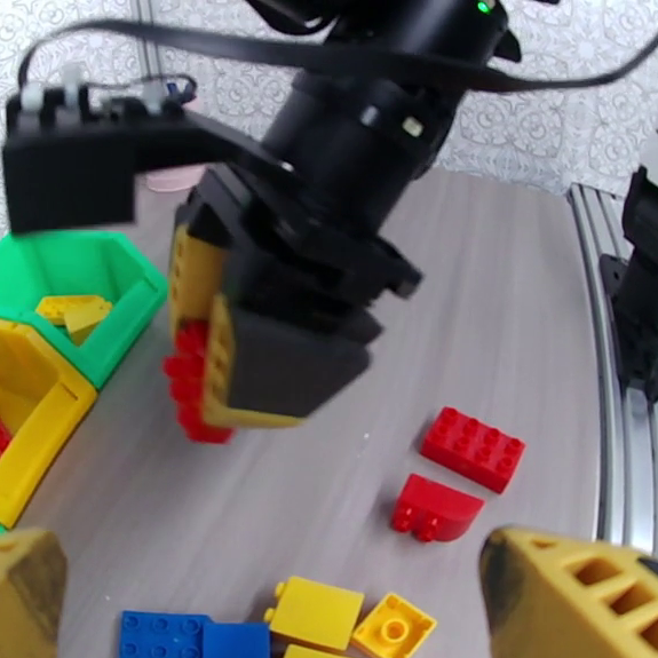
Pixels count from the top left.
What is the two-direction offset between the gripper axis and the blue brick @ (165, 641)? Measure in meters.
Answer: That's 0.051 metres to the left and 0.148 metres down.
How far ahead along the tool axis is the blue brick @ (165, 641) from the TCP? Measure in meters.
Answer: It's 0.049 metres.
Identify whether the blue lego @ (235, 648) is left or right of the gripper in the image.
Answer: For the blue lego @ (235, 648), it's left.
If I'm looking through this camera, how far away is the blue lego @ (235, 648)? Measure in meters.
Answer: The camera is 0.188 metres from the blue lego @ (235, 648).
Project the fingertip-to-green plastic bin @ (25, 269) vector onto the approach axis: how long is it? Measure in meters.
Answer: About 0.360 metres.
lateral delta fingertips to the green plastic bin @ (25, 269)
Measure in meters.
Answer: 0.237 metres to the left, approximately.
